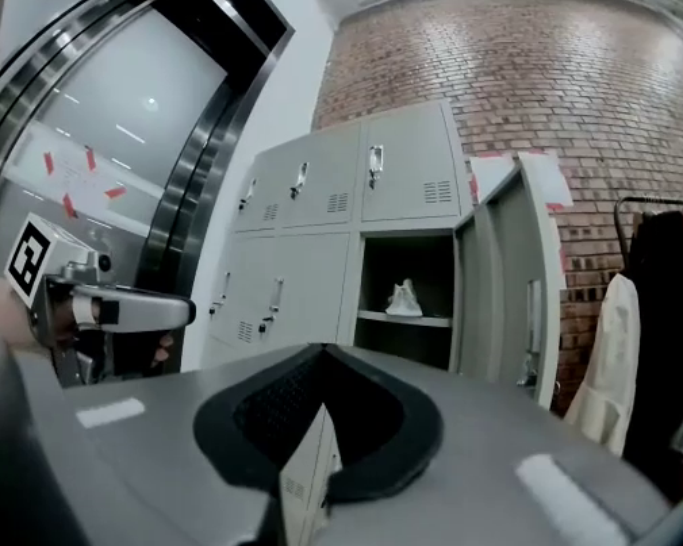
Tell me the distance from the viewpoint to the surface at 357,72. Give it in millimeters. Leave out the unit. 1282
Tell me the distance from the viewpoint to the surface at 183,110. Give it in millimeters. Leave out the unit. 686
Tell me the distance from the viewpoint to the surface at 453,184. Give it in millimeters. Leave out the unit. 463
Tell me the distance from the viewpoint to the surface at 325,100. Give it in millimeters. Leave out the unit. 1360
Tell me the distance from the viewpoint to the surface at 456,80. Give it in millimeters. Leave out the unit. 898
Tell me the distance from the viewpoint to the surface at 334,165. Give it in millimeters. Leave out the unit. 643
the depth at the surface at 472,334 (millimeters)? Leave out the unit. 357
